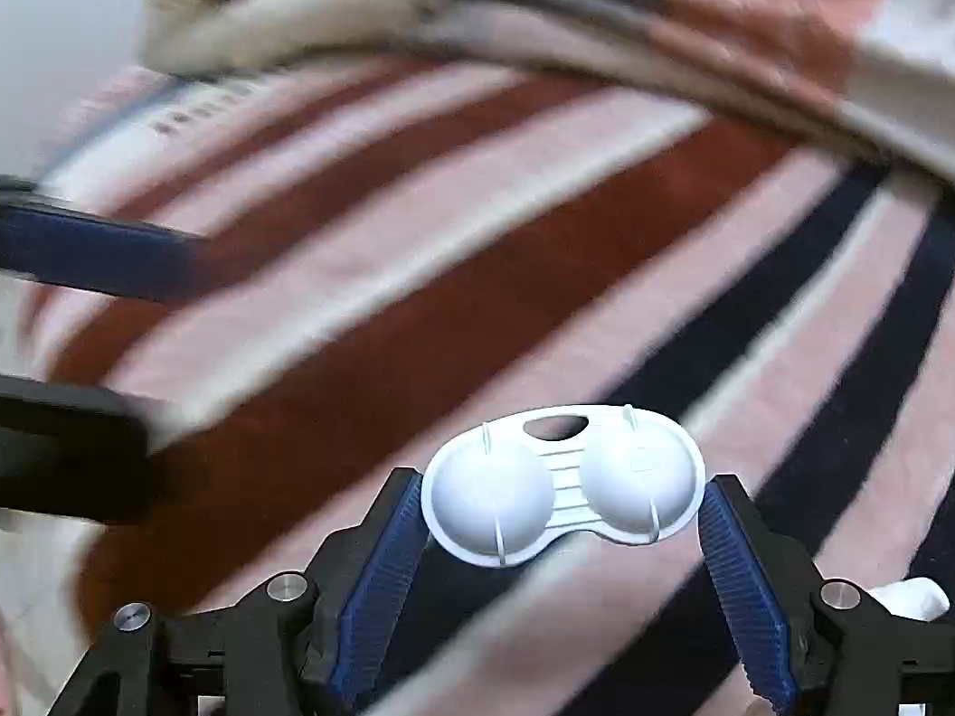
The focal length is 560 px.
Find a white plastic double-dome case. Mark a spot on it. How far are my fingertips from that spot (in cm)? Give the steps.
Where the fingertips would meet: pixel (561, 495), depth ≈ 12.9 cm
White plastic double-dome case: pixel (520, 481), depth ≈ 10.3 cm
Forward = object depth - fingertip depth = 10.3 - 12.9 = -2.6 cm
Right of the fingertips ≈ -0.8 cm
Down from the fingertips ≈ -1.0 cm
Distance = √(forward² + right² + down²) = √((-2.6)² + (-0.8)² + (-1.0)²) = 2.9 cm
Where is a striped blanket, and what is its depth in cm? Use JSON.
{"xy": [434, 249], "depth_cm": 27.4}
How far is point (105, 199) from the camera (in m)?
0.342
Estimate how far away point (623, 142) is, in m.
0.348
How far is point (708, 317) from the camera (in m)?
0.243
